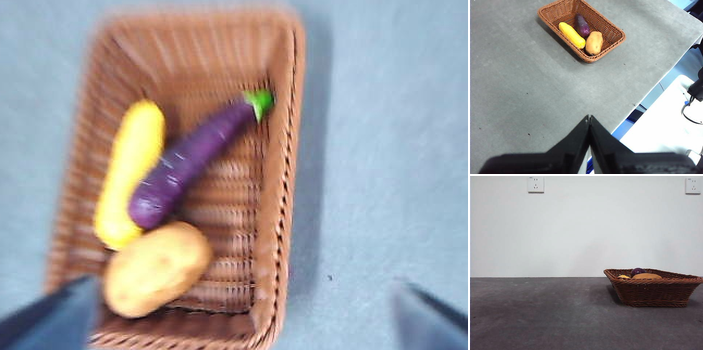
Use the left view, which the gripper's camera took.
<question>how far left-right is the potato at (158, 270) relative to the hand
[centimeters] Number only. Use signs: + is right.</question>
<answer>-7.0</answer>
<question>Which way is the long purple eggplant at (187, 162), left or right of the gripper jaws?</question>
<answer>left</answer>
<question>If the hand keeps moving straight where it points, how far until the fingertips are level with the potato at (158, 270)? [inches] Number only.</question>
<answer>8.1</answer>
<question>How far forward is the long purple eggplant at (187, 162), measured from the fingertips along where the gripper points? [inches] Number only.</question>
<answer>9.9</answer>
